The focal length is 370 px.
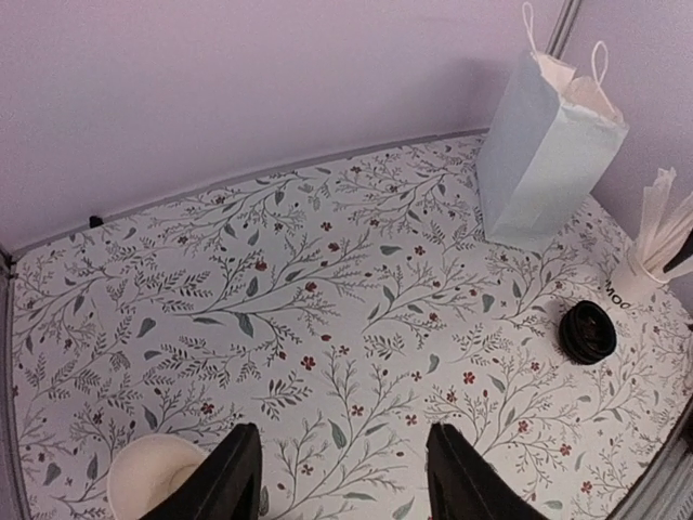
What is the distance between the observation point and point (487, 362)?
1.434 feet

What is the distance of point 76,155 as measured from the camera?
42.6 cm

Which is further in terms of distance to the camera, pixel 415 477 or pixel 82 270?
pixel 82 270

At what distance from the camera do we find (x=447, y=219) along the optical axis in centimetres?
58.6

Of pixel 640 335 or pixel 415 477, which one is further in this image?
pixel 640 335

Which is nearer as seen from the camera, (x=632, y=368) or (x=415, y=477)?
(x=415, y=477)

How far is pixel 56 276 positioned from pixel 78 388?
18.7cm

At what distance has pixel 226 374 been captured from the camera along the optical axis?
39.5cm

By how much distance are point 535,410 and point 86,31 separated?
732 millimetres

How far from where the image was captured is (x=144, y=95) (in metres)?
0.42

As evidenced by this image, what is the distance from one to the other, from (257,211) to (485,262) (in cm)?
35.8

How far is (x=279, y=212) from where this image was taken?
0.55m

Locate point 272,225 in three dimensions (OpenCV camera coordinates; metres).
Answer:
(-0.105, -0.043, 0.536)

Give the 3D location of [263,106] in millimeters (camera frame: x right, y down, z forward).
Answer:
(-123, -229, 531)

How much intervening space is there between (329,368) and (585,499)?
1.235ft

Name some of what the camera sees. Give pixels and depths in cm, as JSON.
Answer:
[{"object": "pale-blue paper bag", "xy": [547, 152], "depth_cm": 41.9}]

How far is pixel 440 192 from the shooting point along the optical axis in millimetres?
626

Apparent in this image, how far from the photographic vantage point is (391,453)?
360 mm
